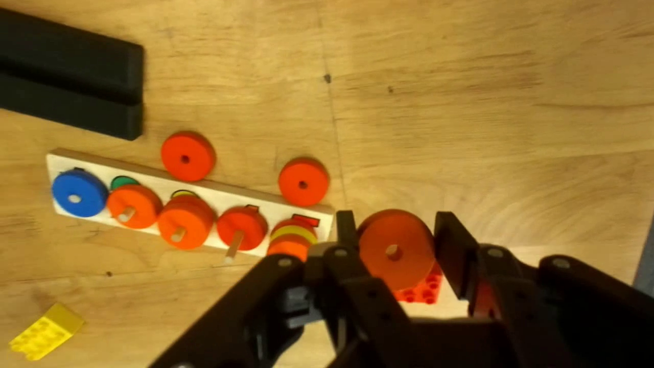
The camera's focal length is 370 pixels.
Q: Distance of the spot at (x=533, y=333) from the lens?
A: 8.1 centimeters
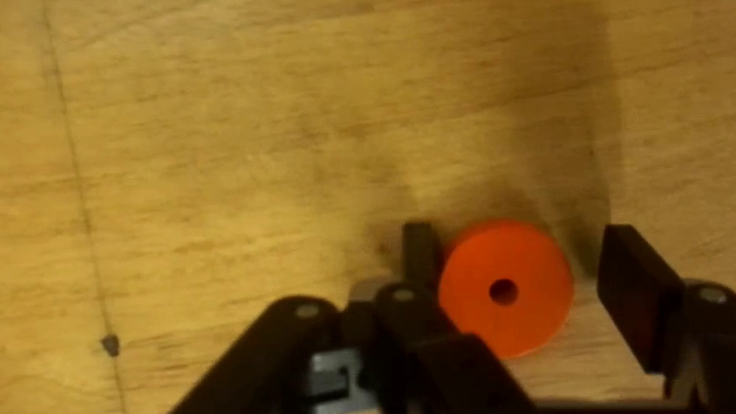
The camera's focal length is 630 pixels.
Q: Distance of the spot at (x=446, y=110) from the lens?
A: 16.4 centimeters
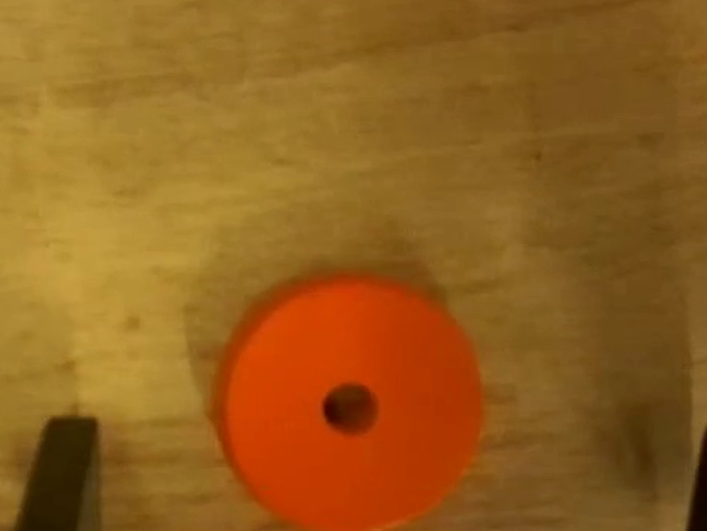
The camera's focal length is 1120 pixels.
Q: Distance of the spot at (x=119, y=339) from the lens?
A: 15.8 centimeters
